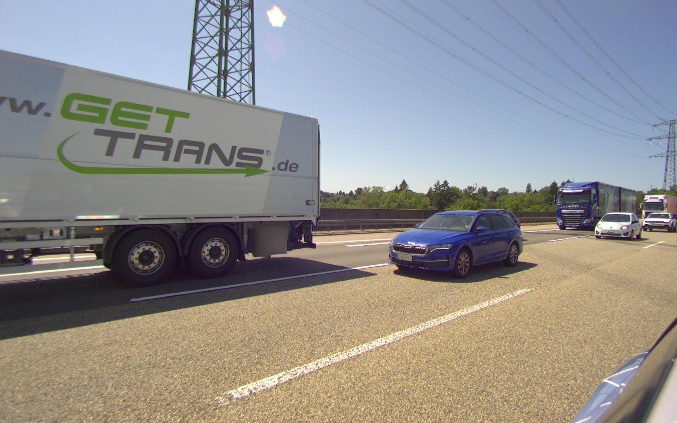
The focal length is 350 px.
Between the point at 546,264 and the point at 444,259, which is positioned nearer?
the point at 444,259

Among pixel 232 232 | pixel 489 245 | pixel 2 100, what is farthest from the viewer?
pixel 232 232

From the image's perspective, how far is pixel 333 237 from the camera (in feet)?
56.8

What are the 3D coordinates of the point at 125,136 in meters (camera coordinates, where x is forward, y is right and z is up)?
(6.10, -3.64, 1.20)

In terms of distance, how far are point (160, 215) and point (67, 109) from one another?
2.15 meters

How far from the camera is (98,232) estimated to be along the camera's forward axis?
636 centimetres

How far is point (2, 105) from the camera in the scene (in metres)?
5.12

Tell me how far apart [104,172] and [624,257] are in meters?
14.4

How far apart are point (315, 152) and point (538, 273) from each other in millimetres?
6076

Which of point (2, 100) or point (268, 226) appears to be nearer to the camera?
point (2, 100)

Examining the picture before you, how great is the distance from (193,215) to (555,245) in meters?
14.5

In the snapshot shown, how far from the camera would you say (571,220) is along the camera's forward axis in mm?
28548

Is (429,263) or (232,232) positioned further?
(232,232)

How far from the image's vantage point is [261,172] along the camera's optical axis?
789 cm

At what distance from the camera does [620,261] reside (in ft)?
33.7

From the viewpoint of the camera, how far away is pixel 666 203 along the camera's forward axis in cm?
5089

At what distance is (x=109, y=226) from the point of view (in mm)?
6347

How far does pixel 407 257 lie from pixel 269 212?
325cm

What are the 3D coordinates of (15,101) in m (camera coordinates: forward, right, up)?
(5.17, -4.70, 1.50)

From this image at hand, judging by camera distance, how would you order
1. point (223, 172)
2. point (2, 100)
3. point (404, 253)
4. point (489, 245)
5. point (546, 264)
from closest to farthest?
point (2, 100) → point (223, 172) → point (404, 253) → point (489, 245) → point (546, 264)

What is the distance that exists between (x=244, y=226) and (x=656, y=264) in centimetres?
1127

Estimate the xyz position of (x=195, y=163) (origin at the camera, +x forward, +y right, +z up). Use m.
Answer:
(6.97, -2.76, 0.85)

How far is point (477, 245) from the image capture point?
796cm
